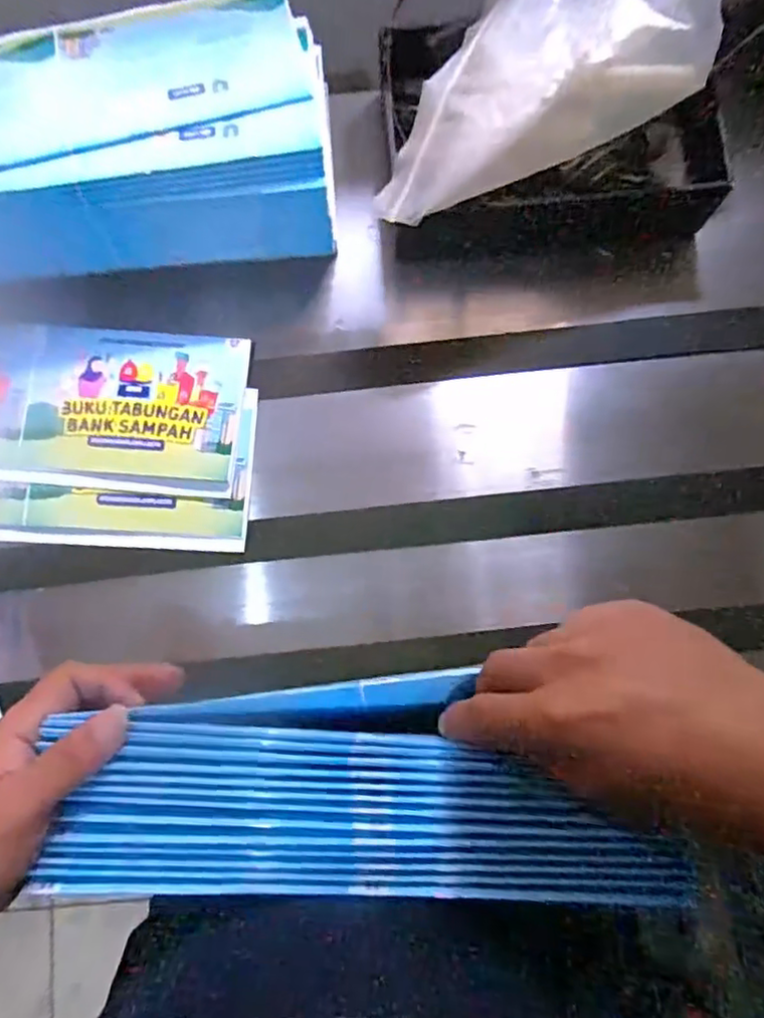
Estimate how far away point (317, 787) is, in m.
0.304
